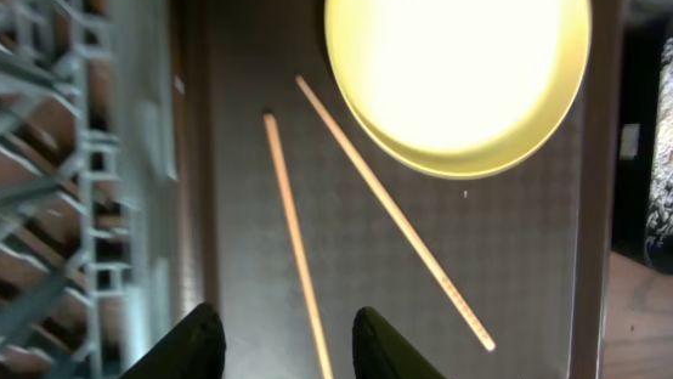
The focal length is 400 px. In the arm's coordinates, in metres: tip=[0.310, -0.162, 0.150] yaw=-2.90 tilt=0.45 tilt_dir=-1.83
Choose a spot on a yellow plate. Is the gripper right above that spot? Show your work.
Yellow plate: pixel (458, 39)
Where the gripper would land: (229, 223)
Offset right in the image ≈ 0.150 m
Offset up in the image ≈ 0.122 m
Image right, in the arm's axes = (cos(yaw), sin(yaw)) = (cos(-2.90), sin(-2.90)) = (-0.971, -0.239)
Image up, in the arm's axes = (-sin(yaw), cos(yaw)) = (0.239, -0.971)
Move = offset right × image right + offset up × image up = 0.150 × (-0.971, -0.239) + 0.122 × (0.239, -0.971) = (-0.116, -0.154) m
Target = tip + move = (0.310, -0.162) + (-0.116, -0.154) = (0.194, -0.316) m
Distance to move = √((-0.116)² + (-0.154)²) = 0.193 m
Lined up (within 0.02 m)? 0.193 ≥ 0.02, so no
